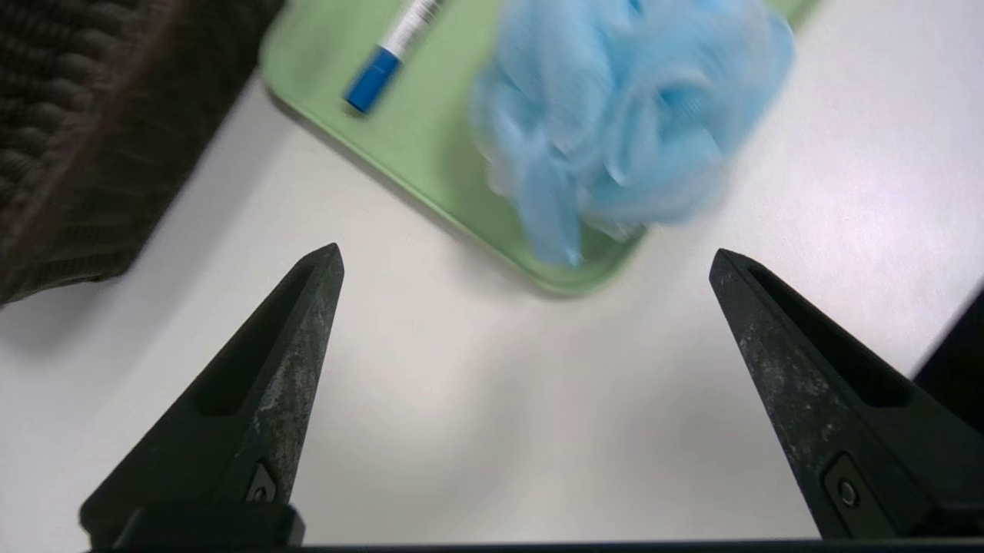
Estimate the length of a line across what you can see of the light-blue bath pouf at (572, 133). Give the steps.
True size ≈ 11.3 cm
Edge pixels: (475, 133), (749, 133)
Apparent size = 749 - 475 = 274 px
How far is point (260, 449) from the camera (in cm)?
7.4
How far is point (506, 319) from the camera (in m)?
0.275
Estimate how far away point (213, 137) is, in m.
0.325
